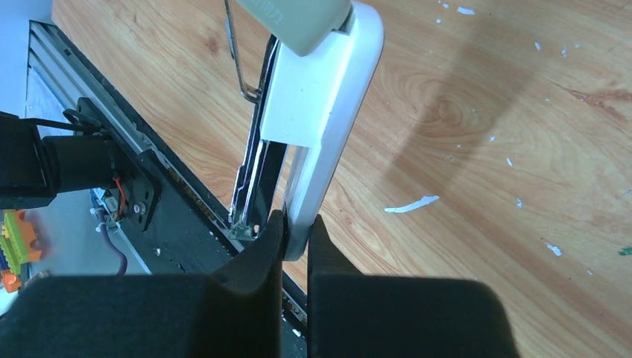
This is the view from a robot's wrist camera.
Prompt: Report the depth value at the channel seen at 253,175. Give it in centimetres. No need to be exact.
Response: 12

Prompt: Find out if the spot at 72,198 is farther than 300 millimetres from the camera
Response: Yes.

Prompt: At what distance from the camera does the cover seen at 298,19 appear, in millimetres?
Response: 82

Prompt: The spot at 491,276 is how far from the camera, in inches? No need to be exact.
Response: 7

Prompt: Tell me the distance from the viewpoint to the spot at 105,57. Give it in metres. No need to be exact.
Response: 0.38

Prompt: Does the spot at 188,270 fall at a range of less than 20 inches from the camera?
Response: Yes.

